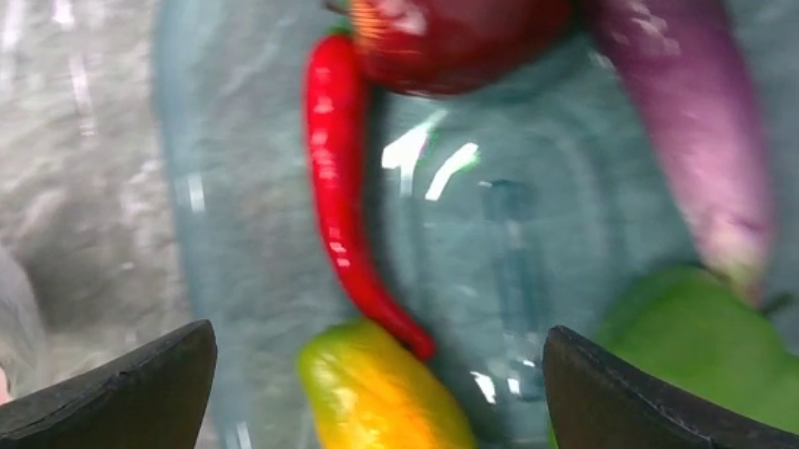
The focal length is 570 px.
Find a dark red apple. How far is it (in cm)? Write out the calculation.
Position in the image: (457, 2)
Opposite edges: (349, 8), (573, 8)
Size in the image = 573 - 349 = 224 px
Real size ≈ 8.6 cm
Distance = focal length * real size / size in the image = 570 * 8.6 / 224 = 21.9 cm
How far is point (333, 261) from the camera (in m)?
0.281
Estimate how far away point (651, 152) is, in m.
0.247
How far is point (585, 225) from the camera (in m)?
0.261
